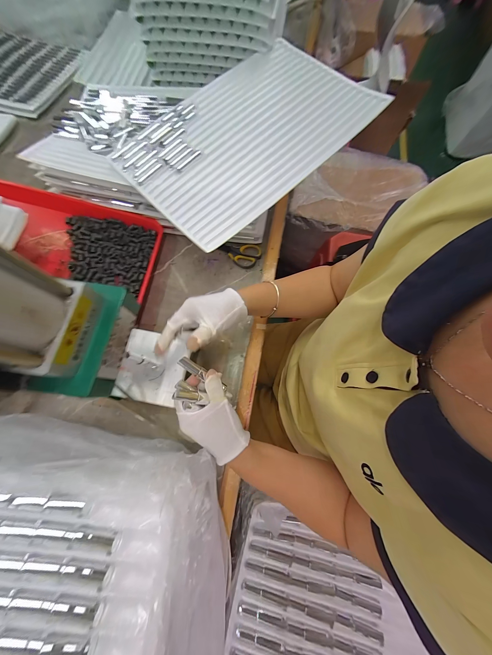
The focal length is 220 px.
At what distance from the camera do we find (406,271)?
20.9 centimetres

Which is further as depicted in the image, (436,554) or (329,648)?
(329,648)

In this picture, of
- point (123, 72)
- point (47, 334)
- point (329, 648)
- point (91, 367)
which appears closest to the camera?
point (47, 334)

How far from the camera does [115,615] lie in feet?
0.767

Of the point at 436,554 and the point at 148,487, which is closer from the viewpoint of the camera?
the point at 436,554

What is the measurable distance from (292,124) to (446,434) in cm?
57.4

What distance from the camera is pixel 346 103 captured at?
456mm

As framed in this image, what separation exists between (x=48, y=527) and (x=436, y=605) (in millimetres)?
394

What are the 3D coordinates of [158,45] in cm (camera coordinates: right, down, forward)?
(-20.8, -67.1, 51.6)

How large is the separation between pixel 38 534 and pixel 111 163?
23.74 inches

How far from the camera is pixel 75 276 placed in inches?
17.90

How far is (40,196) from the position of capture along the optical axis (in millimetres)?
473

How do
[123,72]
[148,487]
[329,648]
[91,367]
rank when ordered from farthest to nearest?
[123,72] → [329,648] → [148,487] → [91,367]

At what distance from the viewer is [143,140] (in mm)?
437

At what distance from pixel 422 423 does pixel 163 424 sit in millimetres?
354

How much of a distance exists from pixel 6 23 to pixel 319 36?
1.374m

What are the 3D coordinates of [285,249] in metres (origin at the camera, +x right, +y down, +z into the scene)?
(0.183, -0.361, 1.000)

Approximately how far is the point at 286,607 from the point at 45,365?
553 mm

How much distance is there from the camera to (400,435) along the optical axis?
0.593 ft

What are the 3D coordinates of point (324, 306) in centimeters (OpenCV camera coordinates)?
(14.2, -3.8, 39.5)

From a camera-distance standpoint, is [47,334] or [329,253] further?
[329,253]

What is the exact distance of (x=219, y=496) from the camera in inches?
13.60

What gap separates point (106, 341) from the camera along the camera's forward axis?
18.8 cm
